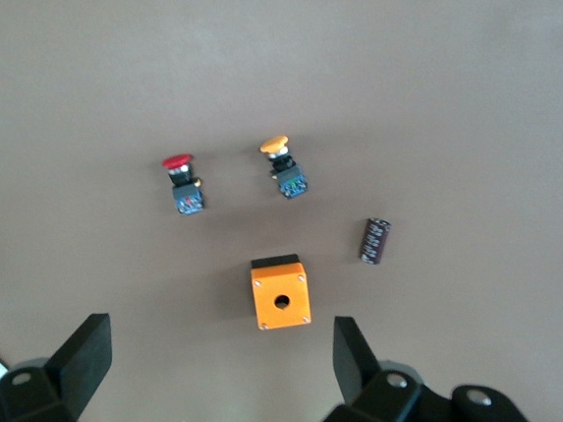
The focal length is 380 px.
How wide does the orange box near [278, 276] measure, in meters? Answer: Approximately 0.073 meters.
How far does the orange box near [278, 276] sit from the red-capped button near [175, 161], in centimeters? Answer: Approximately 20.4 centimeters.
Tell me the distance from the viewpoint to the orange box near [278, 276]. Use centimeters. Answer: Approximately 50.7 centimeters.
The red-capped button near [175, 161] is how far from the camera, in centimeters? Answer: Approximately 49.7 centimeters.
